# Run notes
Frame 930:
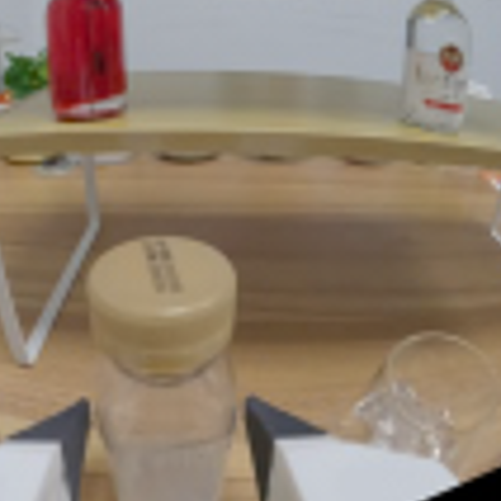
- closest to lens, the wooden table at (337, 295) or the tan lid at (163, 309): the tan lid
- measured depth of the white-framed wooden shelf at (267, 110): 20 cm
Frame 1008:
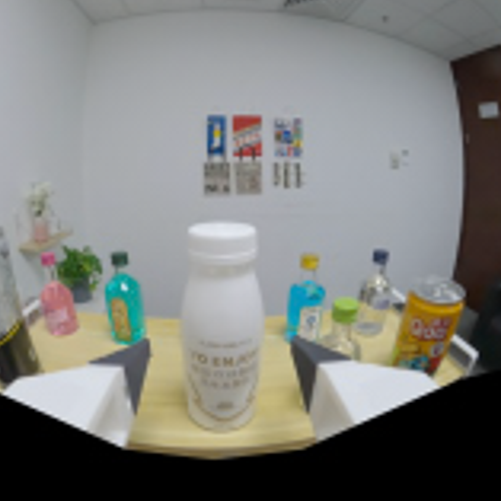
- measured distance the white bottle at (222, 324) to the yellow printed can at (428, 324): 16 cm
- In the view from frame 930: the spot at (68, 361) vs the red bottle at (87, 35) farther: the spot at (68, 361)
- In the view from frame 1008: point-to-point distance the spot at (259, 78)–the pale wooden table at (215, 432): 209 cm
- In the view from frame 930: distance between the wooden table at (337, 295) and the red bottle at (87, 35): 27 cm
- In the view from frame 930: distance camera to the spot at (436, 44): 17 cm
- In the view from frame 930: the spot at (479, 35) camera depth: 183 cm
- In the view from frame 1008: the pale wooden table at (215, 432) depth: 17 cm
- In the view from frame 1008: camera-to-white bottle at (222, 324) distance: 15 cm
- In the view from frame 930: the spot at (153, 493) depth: 12 cm
